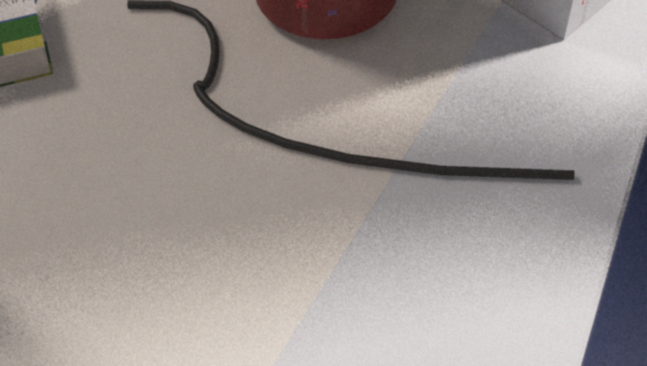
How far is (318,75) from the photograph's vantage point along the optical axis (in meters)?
0.518

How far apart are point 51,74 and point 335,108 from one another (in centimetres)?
13.9

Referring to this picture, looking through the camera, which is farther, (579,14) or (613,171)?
(579,14)

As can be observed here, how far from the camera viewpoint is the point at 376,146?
49.2cm

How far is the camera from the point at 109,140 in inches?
19.57

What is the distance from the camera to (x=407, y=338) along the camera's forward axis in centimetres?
43.4

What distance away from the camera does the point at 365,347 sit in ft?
1.418

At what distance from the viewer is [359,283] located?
0.450m

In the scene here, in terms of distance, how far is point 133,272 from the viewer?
0.455m

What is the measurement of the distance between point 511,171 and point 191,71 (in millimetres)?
162

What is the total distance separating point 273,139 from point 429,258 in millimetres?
92

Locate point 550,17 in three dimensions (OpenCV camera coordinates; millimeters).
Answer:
(111, -81, 524)

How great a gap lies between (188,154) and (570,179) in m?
0.172

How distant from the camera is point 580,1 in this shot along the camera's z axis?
1.683ft

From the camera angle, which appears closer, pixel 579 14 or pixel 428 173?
pixel 428 173

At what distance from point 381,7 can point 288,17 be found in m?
0.045

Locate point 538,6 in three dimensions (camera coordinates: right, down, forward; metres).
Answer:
(0.105, -0.086, 0.526)

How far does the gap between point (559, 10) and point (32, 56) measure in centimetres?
25.3

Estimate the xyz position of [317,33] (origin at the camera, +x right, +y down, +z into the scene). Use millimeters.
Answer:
(-3, -72, 521)

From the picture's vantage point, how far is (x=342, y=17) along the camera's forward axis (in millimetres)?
512
